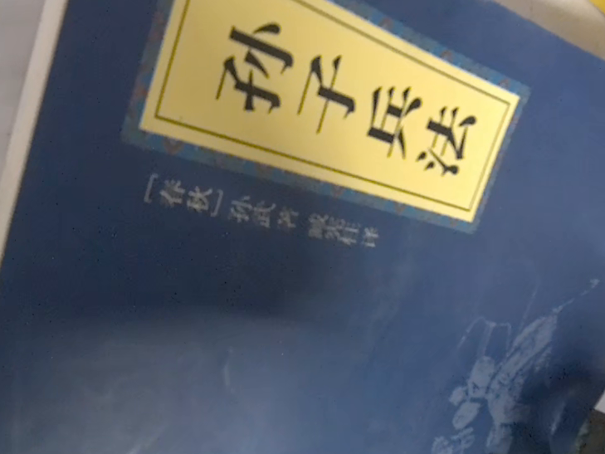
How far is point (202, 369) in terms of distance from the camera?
11.5 centimetres

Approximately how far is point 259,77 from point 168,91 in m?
0.018

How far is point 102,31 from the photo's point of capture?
0.085 meters

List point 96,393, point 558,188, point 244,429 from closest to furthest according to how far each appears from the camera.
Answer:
point 96,393, point 244,429, point 558,188

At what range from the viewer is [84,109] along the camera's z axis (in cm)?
8.7

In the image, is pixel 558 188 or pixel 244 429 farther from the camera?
pixel 558 188

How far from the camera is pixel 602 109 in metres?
0.162

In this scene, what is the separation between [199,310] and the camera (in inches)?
4.35

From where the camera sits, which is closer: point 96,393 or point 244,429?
point 96,393

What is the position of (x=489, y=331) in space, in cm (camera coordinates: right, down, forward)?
(4.8, 2.5, 16.4)

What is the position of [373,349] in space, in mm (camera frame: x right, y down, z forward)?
(15, 26, 141)

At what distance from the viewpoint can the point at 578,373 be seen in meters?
0.196

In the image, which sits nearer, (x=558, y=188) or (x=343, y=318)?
(x=343, y=318)

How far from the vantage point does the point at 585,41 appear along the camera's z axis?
0.601 feet

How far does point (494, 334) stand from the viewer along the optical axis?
0.544 feet

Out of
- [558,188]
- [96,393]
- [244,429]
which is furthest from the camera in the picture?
[558,188]

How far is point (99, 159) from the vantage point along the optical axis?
3.58 inches

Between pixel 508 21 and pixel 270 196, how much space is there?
6.9 centimetres

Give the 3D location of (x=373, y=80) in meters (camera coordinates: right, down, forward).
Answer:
(0.014, -0.029, 0.118)

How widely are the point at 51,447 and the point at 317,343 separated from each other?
5.9cm

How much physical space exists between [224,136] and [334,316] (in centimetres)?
4.9

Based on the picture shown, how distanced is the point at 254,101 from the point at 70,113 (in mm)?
34

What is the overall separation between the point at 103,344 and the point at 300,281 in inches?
1.69
